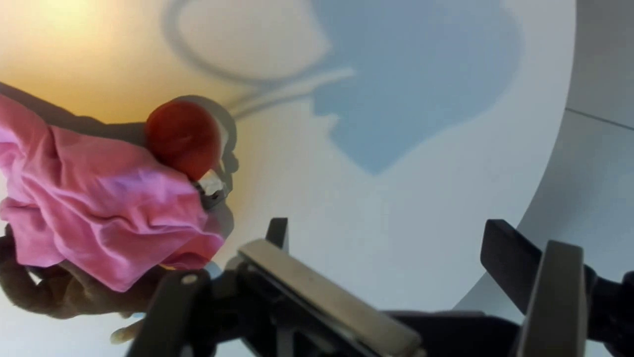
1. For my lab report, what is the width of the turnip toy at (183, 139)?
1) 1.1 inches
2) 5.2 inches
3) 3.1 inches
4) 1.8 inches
3
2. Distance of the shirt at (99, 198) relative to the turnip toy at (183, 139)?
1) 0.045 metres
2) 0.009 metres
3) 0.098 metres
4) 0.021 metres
3
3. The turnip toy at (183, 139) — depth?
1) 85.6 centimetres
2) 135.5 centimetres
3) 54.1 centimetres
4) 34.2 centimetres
4
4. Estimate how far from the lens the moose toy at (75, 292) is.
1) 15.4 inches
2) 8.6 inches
1
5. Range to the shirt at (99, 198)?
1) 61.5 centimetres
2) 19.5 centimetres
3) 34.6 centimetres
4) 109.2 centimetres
3
